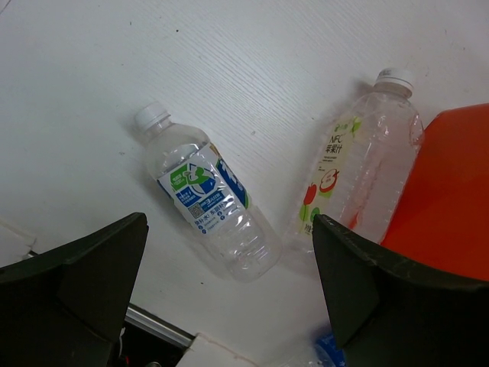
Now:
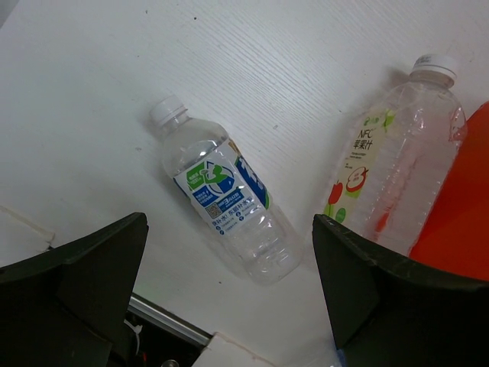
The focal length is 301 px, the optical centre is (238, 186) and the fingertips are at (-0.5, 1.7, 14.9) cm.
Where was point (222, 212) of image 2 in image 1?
[204, 212]
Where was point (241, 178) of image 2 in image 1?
[221, 179]
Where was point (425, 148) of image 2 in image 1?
[388, 152]
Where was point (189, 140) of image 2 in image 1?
[172, 144]
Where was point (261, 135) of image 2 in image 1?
[240, 141]
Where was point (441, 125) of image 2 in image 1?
[401, 130]
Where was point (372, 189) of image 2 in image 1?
[343, 189]
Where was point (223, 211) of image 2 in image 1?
[205, 211]
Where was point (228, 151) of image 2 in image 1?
[210, 154]
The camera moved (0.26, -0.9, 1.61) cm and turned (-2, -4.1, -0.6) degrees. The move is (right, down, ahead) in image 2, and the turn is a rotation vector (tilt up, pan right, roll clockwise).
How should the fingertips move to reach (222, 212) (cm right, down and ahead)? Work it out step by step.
Match in image 1: (204, 212)
Lens distortion: small
Without the rotation = (204, 212) rotated by (2, 4.1, 0.6) degrees = (226, 201)
Disparity in y = 201 - 212 = -11 px
Pixels from centre = 201 - 186 = 15 px
Depth = (focal length * move down - pixels from centre * move ahead) / disparity = (301 * (-0.9) - 15 * 1.61) / (-11) = (-270.9 - 24.15) / (-11) = -295.05 / (-11) = 26.8 cm
Right of the camera = (x - centre x) * depth / focal length = (222 - 238) * 26.8 / 301 = -1.4 cm
Down from the camera = (y - centre y) * depth / focal length = (212 - 186) * 26.8 / 301 = 2.3 cm
From the fingertips = (right, down, depth) - fingertips = (-1.4, 2.3, 26.8) - (-0.5, 1.7, 14.9) = (-0.9, 0.6, 11.9) cm
If I closed now, would that point be between the fingertips? no
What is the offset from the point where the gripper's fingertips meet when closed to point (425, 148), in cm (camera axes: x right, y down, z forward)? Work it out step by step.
Match in image 1: (388, 152)
Lens distortion: small
Without the rotation = (388, 152) rotated by (2, 4.1, 0.6) degrees = (417, 141)
Disparity in x = 417 - 425 = -8 px, too small to triangulate
Depth ≈ 26.4 cm
Right of the camera ≈ 16.6 cm
Down from the camera ≈ -3.3 cm
From the fingertips = (right, down, depth) - fingertips = (16.6, -3.3, 26.4) - (-0.5, 1.7, 14.9) = (17.1, -5.0, 11.5) cm
If I closed now, would that point be between the fingertips? no
